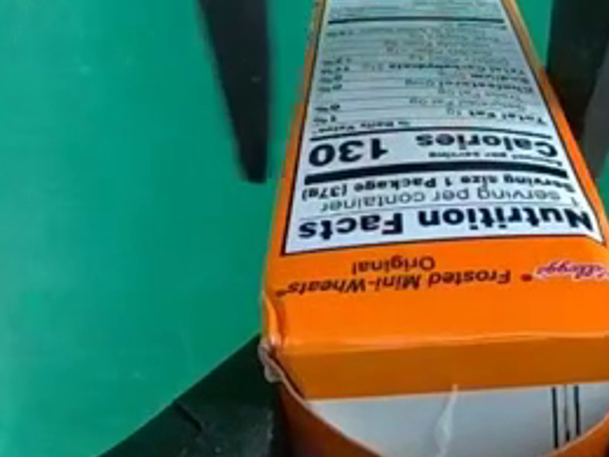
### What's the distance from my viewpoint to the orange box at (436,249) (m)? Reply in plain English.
Maybe 0.074 m.

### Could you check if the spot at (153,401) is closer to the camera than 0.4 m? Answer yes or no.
yes

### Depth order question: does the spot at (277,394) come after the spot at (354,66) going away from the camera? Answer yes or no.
no

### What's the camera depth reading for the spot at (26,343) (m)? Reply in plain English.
It's about 0.278 m away.

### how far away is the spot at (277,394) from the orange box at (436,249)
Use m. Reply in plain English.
I get 0.022 m.

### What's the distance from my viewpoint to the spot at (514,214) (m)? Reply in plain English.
I'd say 0.078 m.

